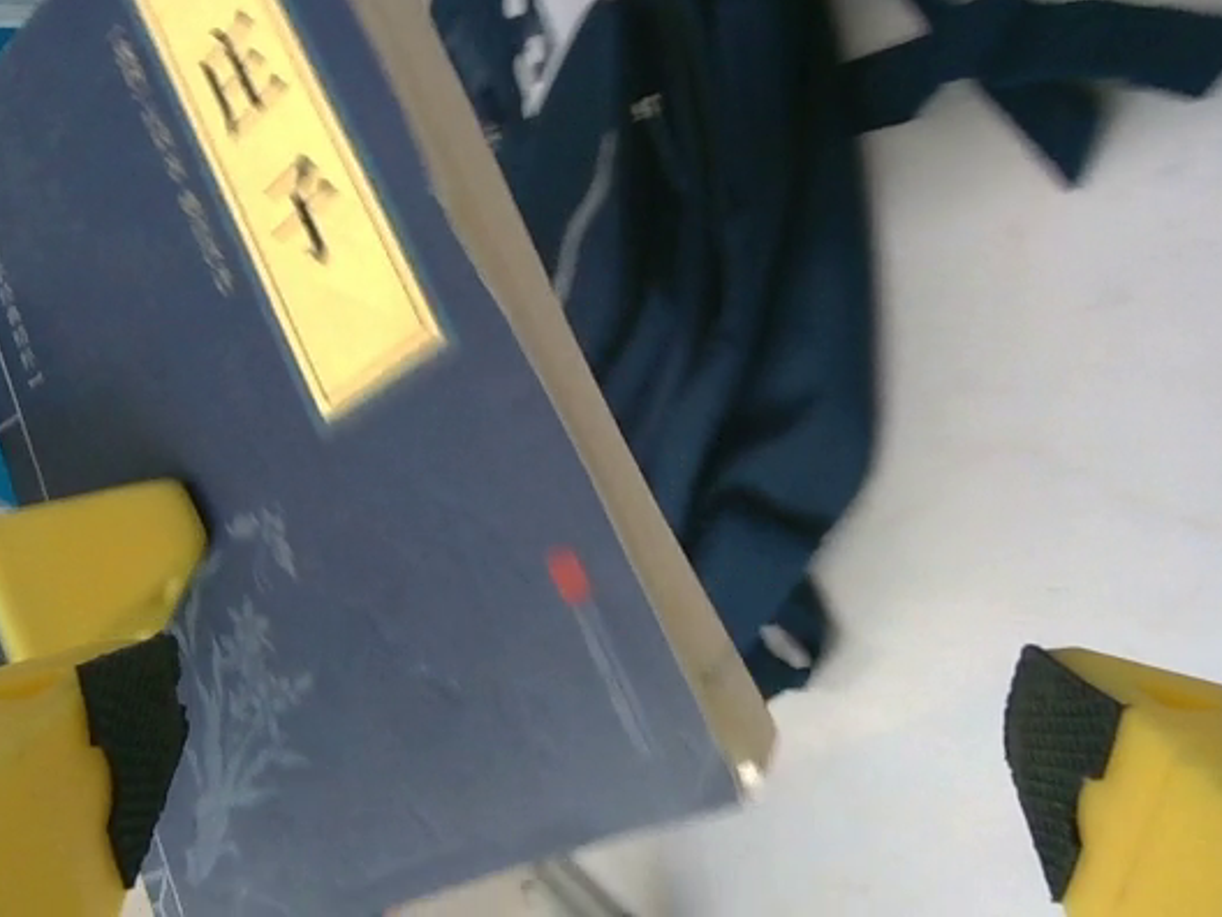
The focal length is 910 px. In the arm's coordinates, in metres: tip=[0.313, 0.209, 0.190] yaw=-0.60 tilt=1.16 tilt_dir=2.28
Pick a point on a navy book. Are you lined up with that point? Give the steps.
Navy book: at (387, 478)
Spot straight below the gripper: right of the picture
Offset right in the picture ≈ -0.064 m
Offset up in the picture ≈ 0.003 m
Picture right, in the arm's axes = (cos(yaw), sin(yaw)) = (cos(-0.60), sin(-0.60)) = (0.825, -0.565)
Picture up, in the arm's axes = (-sin(yaw), cos(yaw)) = (0.565, 0.825)
Move = offset right · picture right + offset up · picture up = -0.064 · (0.825, -0.565) + 0.003 · (0.565, 0.825) = (-0.051, 0.039) m
Goal = tip + move = (0.313, 0.209) + (-0.051, 0.039) = (0.262, 0.248) m
Distance to move = √((-0.051)² + 0.039²) = 0.064 m
Lined up (within 0.02 m)? 0.064 ≥ 0.02, so no
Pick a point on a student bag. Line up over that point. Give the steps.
Student bag: at (702, 223)
Spot straight below the gripper: right of the picture
Offset right in the picture ≈ -0.190 m
Offset up in the picture ≈ 0.030 m
Picture right, in the arm's axes = (cos(yaw), sin(yaw)) = (cos(-0.60), sin(-0.60)) = (0.825, -0.565)
Picture up, in the arm's axes = (-sin(yaw), cos(yaw)) = (0.565, 0.825)
Move = offset right · picture right + offset up · picture up = -0.190 · (0.825, -0.565) + 0.030 · (0.565, 0.825) = (-0.140, 0.132) m
Goal = tip + move = (0.313, 0.209) + (-0.140, 0.132) = (0.173, 0.341) m
Distance to move = √((-0.140)² + 0.132²) = 0.192 m
Lined up before moving (within 0.02 m)? 0.192 ≥ 0.02, so no
